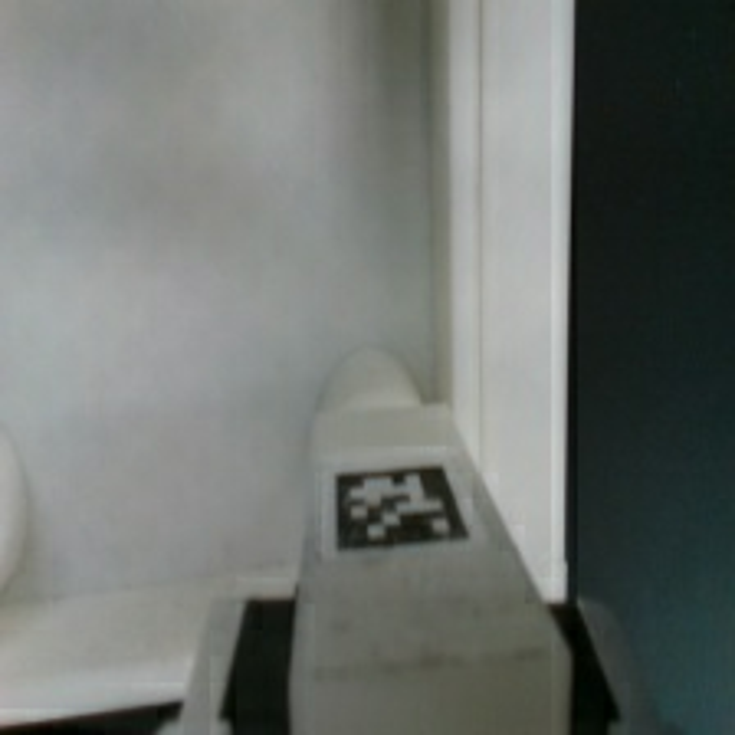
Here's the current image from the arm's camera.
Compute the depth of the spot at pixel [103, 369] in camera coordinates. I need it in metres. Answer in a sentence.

That's 0.149m.

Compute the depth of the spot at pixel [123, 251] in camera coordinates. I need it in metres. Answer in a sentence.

That's 0.145m.

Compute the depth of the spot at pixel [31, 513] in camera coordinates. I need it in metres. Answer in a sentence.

That's 0.153m.

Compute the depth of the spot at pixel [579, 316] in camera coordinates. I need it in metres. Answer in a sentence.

That's 0.155m.

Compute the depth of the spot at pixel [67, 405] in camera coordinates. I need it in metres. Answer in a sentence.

That's 0.149m.

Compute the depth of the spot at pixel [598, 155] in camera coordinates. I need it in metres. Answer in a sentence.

That's 0.149m.

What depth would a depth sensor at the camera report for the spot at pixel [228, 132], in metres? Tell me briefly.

Maybe 0.142m.

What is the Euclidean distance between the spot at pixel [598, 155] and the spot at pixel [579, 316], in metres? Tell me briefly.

Looks like 0.026m.

